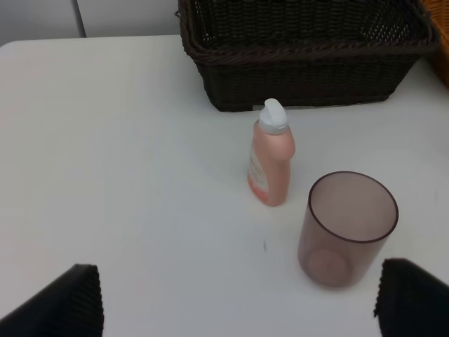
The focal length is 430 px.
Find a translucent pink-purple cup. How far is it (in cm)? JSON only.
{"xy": [347, 227], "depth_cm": 40.5}
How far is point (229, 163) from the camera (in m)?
0.503
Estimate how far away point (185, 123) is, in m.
0.546
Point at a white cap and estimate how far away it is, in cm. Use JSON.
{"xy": [273, 119], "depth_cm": 39.0}
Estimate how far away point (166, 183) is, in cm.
48.3
